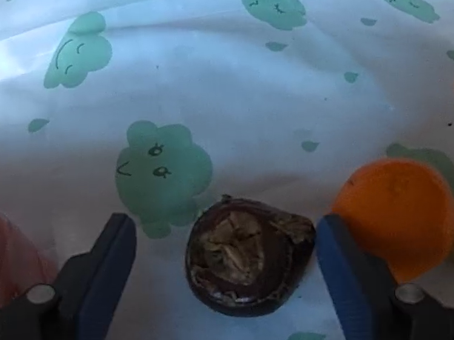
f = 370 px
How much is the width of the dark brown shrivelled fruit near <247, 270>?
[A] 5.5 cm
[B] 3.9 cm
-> B
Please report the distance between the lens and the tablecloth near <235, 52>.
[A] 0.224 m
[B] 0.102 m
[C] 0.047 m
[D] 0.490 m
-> A
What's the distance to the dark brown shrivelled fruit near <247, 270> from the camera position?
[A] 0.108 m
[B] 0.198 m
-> A
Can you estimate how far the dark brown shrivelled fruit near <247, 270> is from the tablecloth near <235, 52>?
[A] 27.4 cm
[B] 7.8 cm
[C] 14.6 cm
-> C
